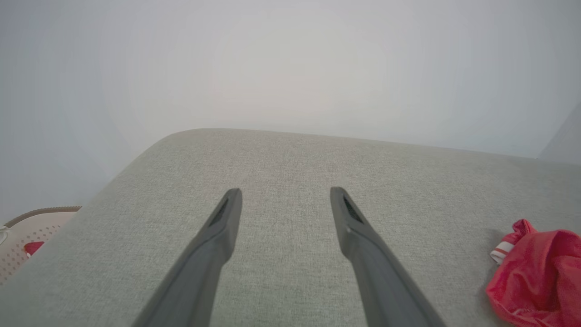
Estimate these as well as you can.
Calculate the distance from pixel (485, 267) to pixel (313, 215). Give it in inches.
6.5 inches
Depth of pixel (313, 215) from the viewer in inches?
9.6 inches
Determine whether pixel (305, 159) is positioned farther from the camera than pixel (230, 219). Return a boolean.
true
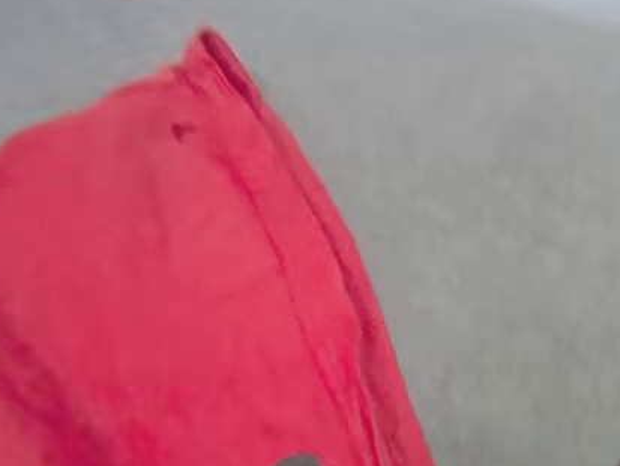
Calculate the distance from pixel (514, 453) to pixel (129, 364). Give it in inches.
4.6 inches
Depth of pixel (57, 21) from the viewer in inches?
14.0 inches
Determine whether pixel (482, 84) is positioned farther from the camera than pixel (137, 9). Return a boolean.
false
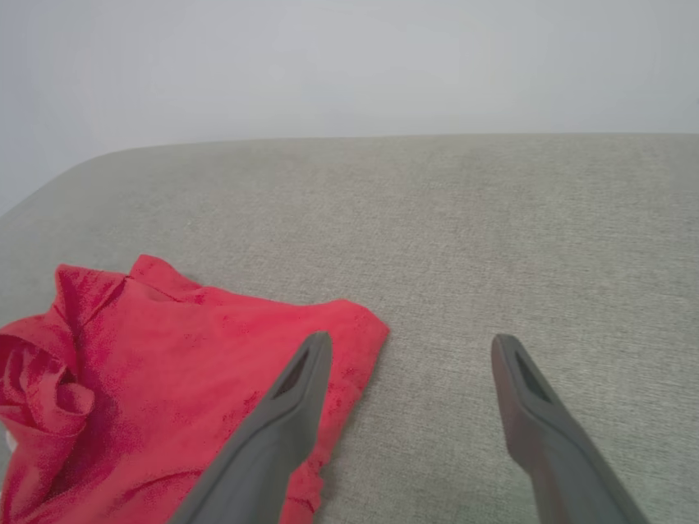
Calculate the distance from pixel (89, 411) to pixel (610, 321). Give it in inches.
10.0 inches
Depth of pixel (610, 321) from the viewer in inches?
7.6 inches
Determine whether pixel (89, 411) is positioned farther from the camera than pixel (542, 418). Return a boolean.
true
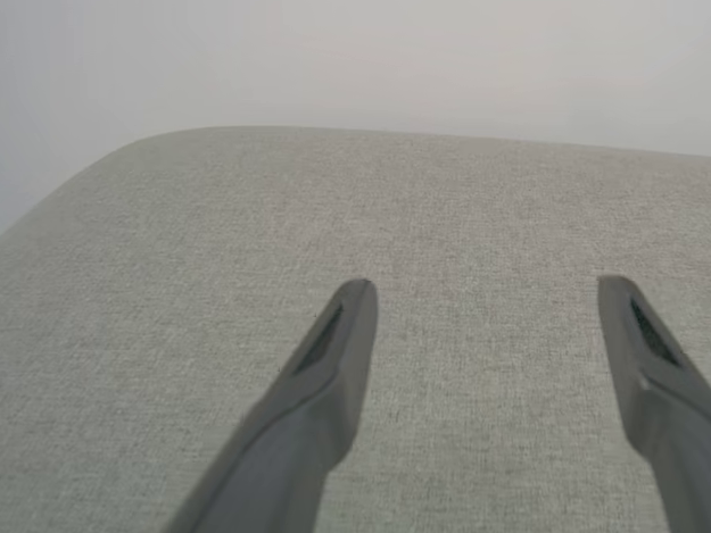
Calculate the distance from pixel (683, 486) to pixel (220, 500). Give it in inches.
2.1 inches
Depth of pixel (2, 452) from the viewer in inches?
10.0 inches
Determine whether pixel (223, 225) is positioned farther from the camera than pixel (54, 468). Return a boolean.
true
